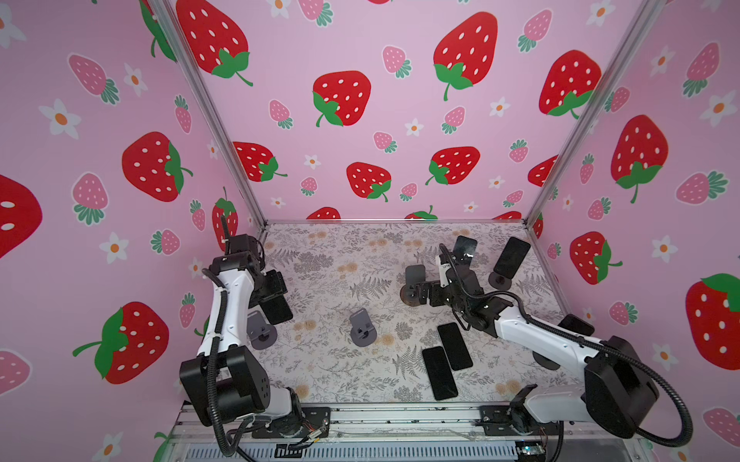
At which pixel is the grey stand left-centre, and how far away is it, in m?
(363, 333), 0.859 m
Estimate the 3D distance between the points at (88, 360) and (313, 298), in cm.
56.1
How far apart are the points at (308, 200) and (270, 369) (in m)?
0.658
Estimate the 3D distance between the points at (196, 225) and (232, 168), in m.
0.285
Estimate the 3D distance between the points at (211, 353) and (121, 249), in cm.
38.9
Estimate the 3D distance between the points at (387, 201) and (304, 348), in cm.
65.8
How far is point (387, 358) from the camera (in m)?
0.865
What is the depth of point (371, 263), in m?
1.096
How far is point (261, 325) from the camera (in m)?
0.861
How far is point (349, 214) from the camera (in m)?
1.257
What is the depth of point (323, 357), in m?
0.872
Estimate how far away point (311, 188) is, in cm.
114.5
